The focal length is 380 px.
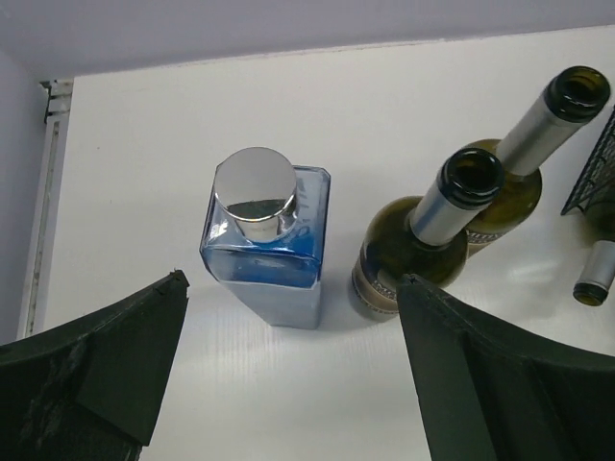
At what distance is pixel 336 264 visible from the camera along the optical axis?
1.495 feet

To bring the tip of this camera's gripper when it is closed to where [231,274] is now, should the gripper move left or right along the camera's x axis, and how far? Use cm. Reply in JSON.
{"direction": "left", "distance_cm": 3.4}

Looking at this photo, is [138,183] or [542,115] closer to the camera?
[542,115]

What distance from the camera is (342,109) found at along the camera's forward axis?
1.737 ft

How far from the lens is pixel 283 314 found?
1.047ft

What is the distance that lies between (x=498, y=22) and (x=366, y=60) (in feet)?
0.669

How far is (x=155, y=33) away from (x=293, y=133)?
9.40 inches

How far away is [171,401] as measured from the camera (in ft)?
1.350

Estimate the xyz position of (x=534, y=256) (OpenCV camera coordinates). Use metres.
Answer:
(0.274, 0.027, 0.455)

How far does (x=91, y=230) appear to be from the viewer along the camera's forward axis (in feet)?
1.571

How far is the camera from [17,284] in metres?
0.480

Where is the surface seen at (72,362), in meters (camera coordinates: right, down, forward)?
(-0.048, 0.026, 0.075)

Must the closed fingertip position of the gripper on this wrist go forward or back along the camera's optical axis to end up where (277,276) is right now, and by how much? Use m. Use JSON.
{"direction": "forward", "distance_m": 0.042}

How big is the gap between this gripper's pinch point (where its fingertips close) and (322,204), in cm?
5.1

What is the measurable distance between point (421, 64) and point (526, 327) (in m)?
0.388

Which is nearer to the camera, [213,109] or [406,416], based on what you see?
[406,416]

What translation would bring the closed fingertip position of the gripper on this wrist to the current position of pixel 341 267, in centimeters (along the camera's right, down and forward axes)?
(4.4, 2.0, 30.6)

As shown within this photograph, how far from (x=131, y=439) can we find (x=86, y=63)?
2.037ft

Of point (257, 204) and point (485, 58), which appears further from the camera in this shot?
point (485, 58)

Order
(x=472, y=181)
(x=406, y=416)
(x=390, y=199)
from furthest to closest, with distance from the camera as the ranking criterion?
(x=390, y=199), (x=406, y=416), (x=472, y=181)

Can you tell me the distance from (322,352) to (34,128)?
0.528 metres

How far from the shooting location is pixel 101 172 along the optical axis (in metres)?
0.506

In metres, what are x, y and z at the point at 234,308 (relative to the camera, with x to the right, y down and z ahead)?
(-0.088, 0.087, 0.442)

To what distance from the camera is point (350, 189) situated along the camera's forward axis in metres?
0.488

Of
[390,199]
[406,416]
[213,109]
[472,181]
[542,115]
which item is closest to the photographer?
[472,181]

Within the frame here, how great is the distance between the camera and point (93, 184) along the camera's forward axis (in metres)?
0.500

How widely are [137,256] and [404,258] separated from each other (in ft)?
1.152
